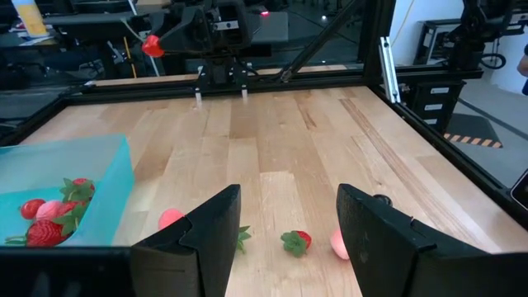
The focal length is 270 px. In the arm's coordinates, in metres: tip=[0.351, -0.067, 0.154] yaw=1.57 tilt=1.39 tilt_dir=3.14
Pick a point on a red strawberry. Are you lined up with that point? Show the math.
Red strawberry: at (30, 207)
Spot straight below the gripper: below the image
Gap right in the image ≈ -0.295 m
Gap up in the image ≈ 0.154 m
Image right, in the arm's axes = (cos(yaw), sin(yaw)) = (cos(1.57), sin(1.57)) = (0.001, 1.000)
Image up, in the arm's axes = (-sin(yaw), cos(yaw)) = (-1.000, 0.001)
Move = gap right × image right + gap up × image up = -0.295 × (0.001, 1.000) + 0.154 × (-1.000, 0.001) = (-0.154, -0.295) m
New position = tip + move = (0.351, -0.067) + (-0.154, -0.295) = (0.197, -0.362) m
Distance to move = √((-0.154)² + (-0.295)²) = 0.333 m
Lined up (within 0.02 m)? 0.333 ≥ 0.02, so no
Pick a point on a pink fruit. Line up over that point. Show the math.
Pink fruit: at (171, 214)
Spot straight below the gripper: below the image
Gap right in the image ≈ -0.117 m
Gap up in the image ≈ 0.131 m
Image right, in the arm's axes = (cos(yaw), sin(yaw)) = (cos(1.57), sin(1.57)) = (0.001, 1.000)
Image up, in the arm's axes = (-sin(yaw), cos(yaw)) = (-1.000, 0.001)
Move = gap right × image right + gap up × image up = -0.117 × (0.001, 1.000) + 0.131 × (-1.000, 0.001) = (-0.131, -0.117) m
New position = tip + move = (0.351, -0.067) + (-0.131, -0.117) = (0.220, -0.184) m
Distance to move = √((-0.131)² + (-0.117)²) = 0.176 m
Lined up before moving (within 0.02 m)? 0.176 ≥ 0.02, so no
